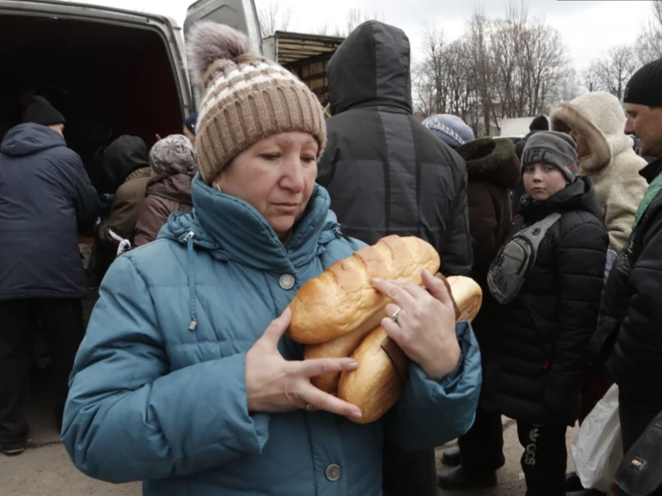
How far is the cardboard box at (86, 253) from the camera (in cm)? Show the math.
Endpoints: (86, 237), (84, 269)
True size ≈ 25.6 cm
Size in the image = √((86 - 84)² + (269 - 237)²) = 32 px
Focal length ≈ 640 px
Depth = focal length × true size / size in the image = 640 × 25.6 / 32 = 512.0 cm
